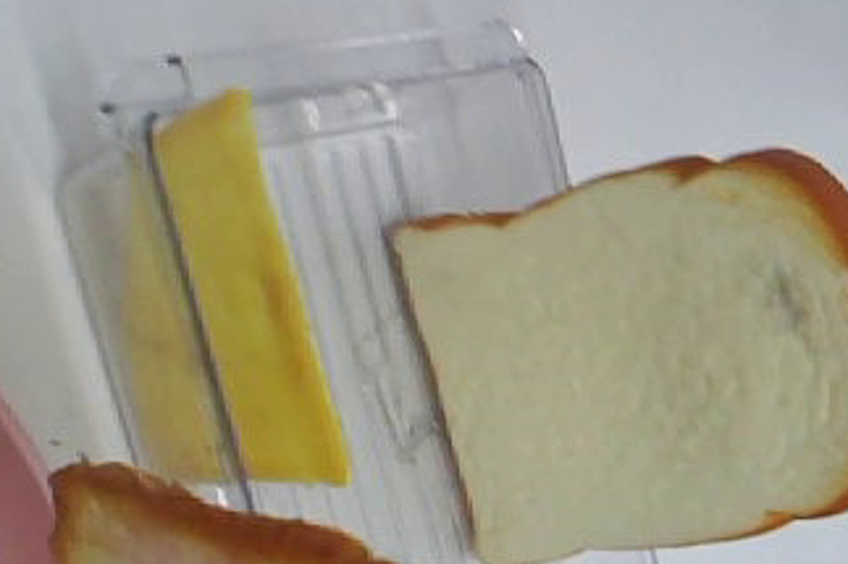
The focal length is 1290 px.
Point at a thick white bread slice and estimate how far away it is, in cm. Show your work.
Pixel: (662, 347)
Edge pixels: (620, 173), (708, 537)
Size in the image = sqrt((708 - 620)^2 + (537 - 173)^2) = 374 px
True size: about 9.8 cm
Distance from the camera = focal length * true size / size in the image = 1290 * 9.8 / 374 = 33.8 cm
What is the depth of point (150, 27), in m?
0.332
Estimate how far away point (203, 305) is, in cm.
27.5
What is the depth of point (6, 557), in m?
0.279
